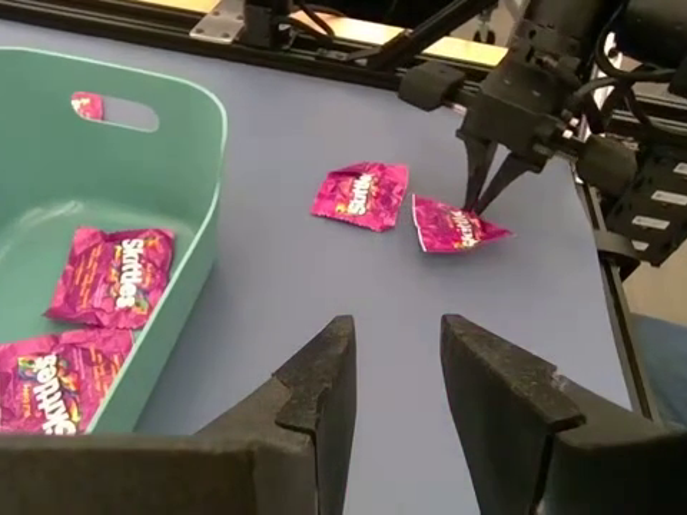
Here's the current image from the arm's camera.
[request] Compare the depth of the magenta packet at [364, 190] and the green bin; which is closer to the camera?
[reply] the green bin
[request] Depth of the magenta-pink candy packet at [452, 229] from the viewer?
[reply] ~0.385 metres
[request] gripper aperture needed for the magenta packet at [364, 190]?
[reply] ~0.073 metres
